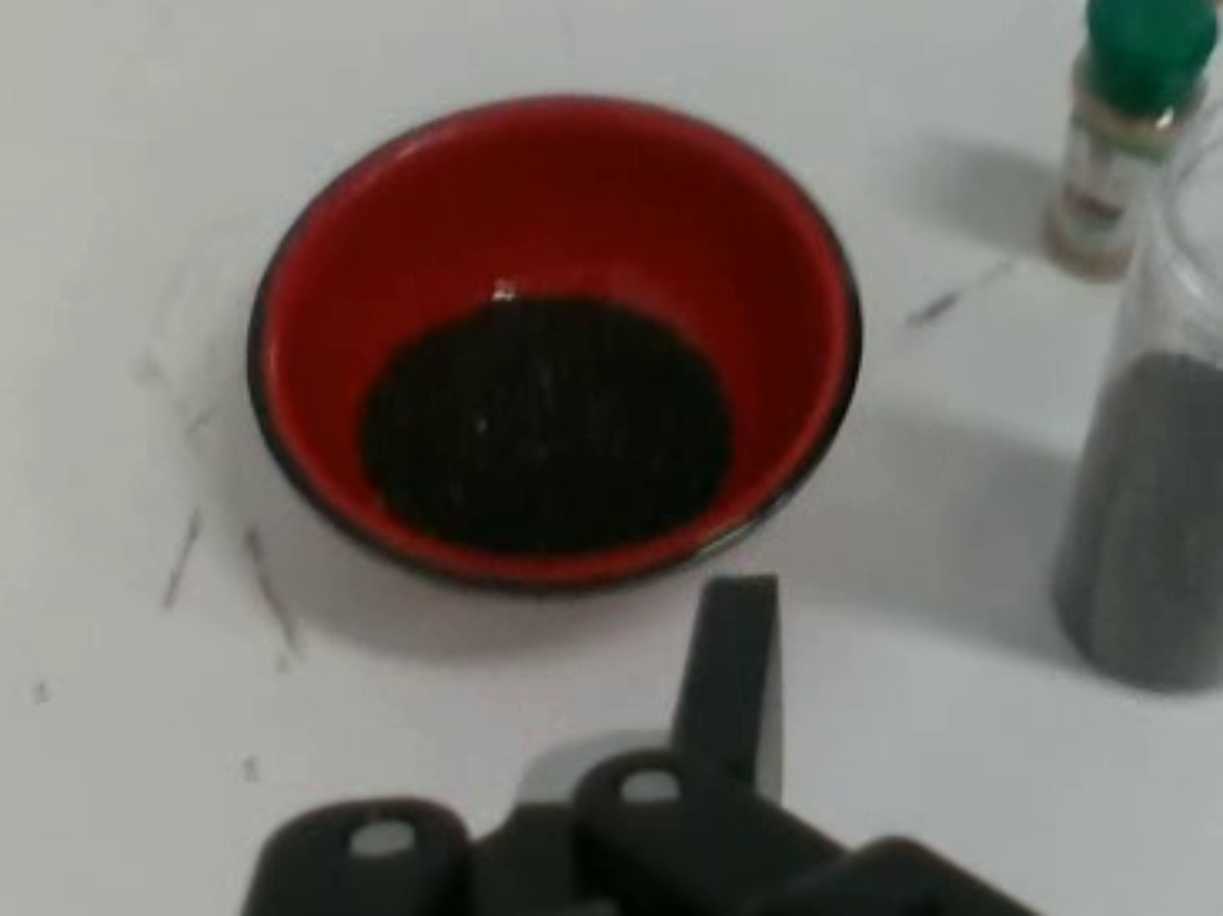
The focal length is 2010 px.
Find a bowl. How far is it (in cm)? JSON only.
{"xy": [553, 339], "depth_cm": 57.4}
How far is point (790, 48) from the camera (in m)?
0.657
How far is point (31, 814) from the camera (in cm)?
50.7
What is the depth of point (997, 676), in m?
0.541
